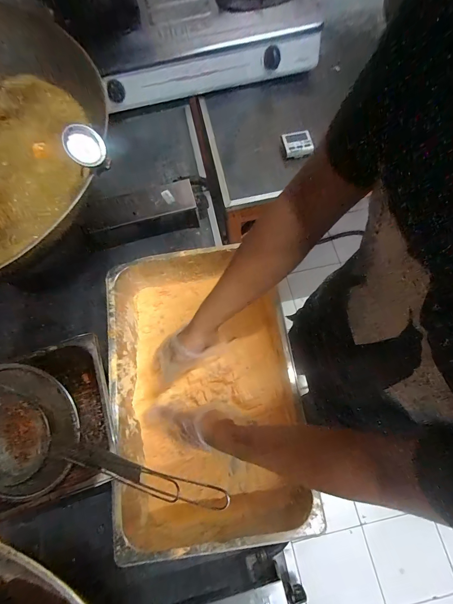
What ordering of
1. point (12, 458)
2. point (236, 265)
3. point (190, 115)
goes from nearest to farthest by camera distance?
1. point (236, 265)
2. point (12, 458)
3. point (190, 115)

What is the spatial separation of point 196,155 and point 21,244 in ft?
2.102

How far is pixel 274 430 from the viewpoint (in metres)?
0.410

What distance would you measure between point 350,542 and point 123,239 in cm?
155.6

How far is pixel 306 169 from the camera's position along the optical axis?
397 mm

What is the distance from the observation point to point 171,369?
50.8 centimetres

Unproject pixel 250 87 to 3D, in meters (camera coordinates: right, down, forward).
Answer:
(0.078, -0.599, 0.950)

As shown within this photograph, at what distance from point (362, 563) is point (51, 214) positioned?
1679mm

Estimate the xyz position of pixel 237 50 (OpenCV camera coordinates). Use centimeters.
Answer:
(3.7, -63.7, 87.3)

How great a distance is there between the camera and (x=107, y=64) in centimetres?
85.7

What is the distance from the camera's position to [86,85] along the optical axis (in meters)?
0.944

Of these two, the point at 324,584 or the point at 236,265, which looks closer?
the point at 236,265

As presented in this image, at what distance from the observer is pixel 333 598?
1037 mm

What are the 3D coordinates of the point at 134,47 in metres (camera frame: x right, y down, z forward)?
(-0.220, -0.613, 0.846)

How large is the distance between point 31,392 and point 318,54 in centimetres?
114.3

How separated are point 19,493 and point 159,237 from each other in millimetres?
609

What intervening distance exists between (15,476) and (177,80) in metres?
1.009

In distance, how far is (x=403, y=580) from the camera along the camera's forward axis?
106.1 centimetres

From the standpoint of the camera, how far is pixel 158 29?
86.4 centimetres

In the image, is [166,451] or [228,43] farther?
[228,43]

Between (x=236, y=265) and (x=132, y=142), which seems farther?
(x=132, y=142)

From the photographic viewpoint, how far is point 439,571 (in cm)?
105.4

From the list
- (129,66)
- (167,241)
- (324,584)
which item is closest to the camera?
(167,241)
